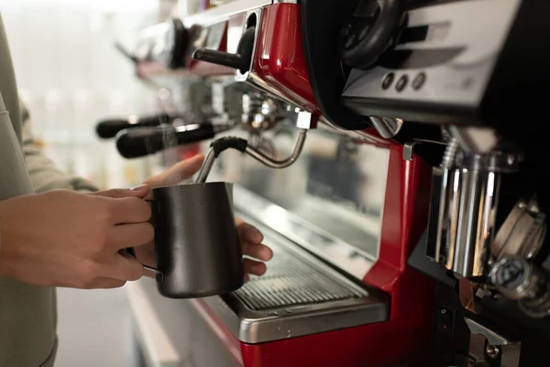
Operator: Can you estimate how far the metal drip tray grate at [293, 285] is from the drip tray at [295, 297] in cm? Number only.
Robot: 4.0
